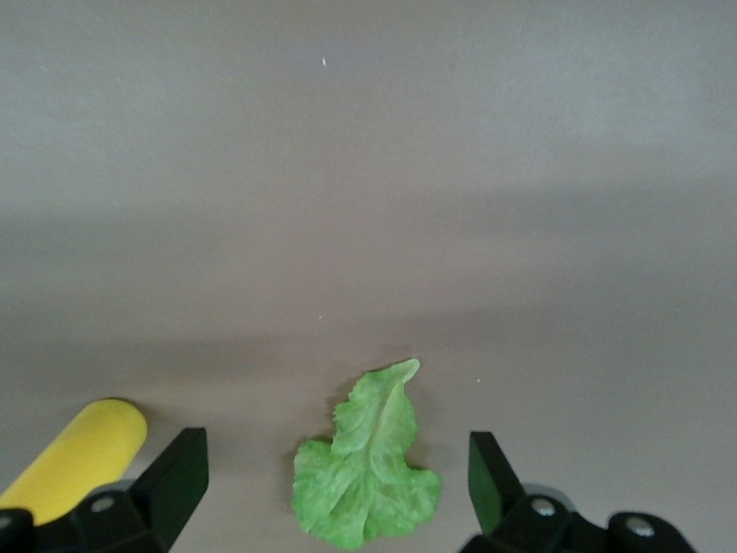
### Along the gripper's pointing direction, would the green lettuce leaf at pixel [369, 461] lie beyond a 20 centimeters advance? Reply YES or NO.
NO.

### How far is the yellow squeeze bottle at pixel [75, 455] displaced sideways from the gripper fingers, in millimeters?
Should be 165 millimeters left.

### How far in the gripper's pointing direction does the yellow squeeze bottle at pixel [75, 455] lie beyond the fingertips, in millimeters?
Looks like 96 millimeters.

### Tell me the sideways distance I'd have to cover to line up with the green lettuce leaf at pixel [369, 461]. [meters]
0.011 meters right.

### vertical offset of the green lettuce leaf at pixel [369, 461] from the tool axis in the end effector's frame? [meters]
Move 0.099 meters down.

